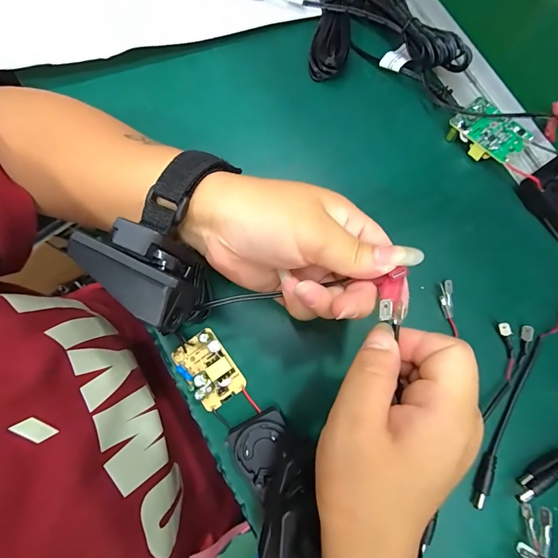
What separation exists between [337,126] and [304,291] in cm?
18.5

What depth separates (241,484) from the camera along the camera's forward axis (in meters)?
0.25

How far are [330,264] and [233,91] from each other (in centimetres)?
22.3

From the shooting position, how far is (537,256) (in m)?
0.26

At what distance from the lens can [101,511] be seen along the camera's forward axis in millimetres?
203

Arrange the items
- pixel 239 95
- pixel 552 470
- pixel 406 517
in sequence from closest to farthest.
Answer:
pixel 406 517 < pixel 552 470 < pixel 239 95

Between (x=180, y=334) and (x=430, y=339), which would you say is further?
(x=180, y=334)

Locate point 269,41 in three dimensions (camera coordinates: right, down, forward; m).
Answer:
(-0.008, -0.198, 0.298)

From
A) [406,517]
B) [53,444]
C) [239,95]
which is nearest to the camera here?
[406,517]

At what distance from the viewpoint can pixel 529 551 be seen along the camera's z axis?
0.719 feet

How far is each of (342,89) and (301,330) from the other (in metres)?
0.20

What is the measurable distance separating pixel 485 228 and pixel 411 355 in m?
0.16

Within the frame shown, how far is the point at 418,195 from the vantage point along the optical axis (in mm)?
275

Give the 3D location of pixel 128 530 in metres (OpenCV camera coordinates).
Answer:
(-0.087, 0.145, 0.206)

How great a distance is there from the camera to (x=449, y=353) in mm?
154

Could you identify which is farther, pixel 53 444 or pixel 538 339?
pixel 538 339

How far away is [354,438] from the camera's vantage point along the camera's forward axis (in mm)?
141

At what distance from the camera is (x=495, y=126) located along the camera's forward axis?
10.19 inches

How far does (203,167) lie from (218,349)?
13.0cm

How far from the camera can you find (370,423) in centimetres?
14.2

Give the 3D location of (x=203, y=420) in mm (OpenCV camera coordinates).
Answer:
(-54, 101, 256)

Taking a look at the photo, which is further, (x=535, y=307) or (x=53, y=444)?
(x=535, y=307)

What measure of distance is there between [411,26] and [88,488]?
1.222 ft
